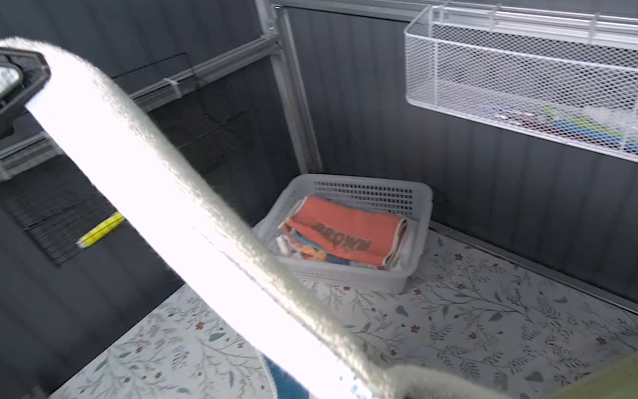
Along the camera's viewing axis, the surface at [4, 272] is 72.2 centimetres out.
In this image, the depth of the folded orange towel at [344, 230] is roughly 83.0 centimetres.
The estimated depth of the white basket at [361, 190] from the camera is 90.5 centimetres.
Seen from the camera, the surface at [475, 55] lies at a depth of 49.2 centimetres.
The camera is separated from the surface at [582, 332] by 59.6 centimetres.
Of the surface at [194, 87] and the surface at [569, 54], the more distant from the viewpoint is the surface at [194, 87].
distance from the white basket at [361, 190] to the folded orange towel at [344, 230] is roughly 12.3 centimetres
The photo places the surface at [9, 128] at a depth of 27.4 centimetres.
